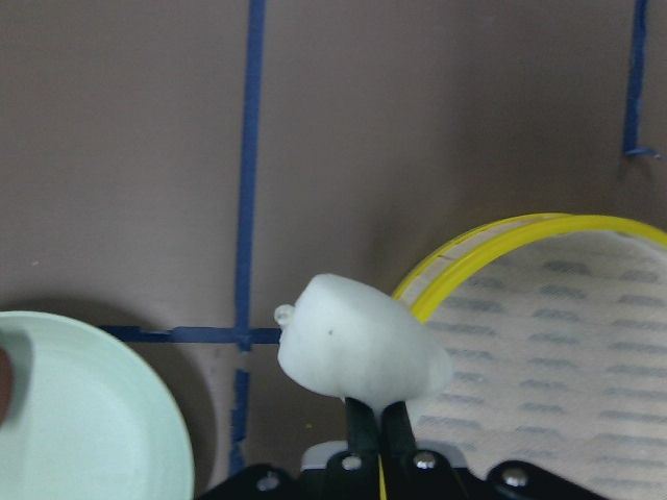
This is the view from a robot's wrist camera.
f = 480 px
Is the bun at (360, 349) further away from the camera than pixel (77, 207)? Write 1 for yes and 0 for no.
0

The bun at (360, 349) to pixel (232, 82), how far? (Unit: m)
about 0.208 m

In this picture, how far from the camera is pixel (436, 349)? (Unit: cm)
about 17.4 cm

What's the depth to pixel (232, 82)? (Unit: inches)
about 11.9 in

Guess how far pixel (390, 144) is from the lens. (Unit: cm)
about 31.0 cm

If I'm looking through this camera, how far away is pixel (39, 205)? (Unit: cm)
about 29.9 cm

